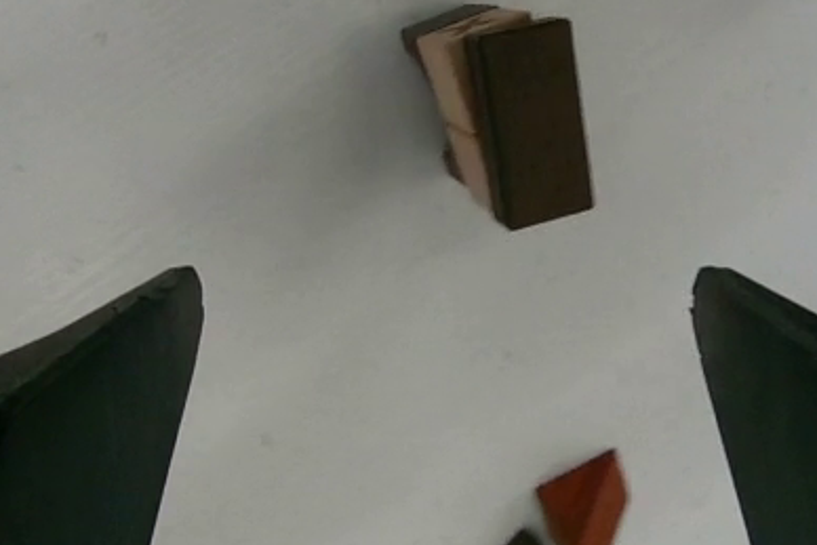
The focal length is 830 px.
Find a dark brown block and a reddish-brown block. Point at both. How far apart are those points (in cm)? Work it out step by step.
Dark brown block: pixel (523, 66), depth ≈ 23.8 cm
Reddish-brown block: pixel (584, 501), depth ≈ 35.1 cm
Gap across the image ≈ 17.4 cm
Depth gap = 35.1 - 23.8 = 11.3 cm
Distance = √(gap across the image² + depth gap²) = √(17.4² + 11.3²) = 20.7 cm
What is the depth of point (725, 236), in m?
0.362
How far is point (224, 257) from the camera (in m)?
0.293
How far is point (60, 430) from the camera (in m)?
0.094
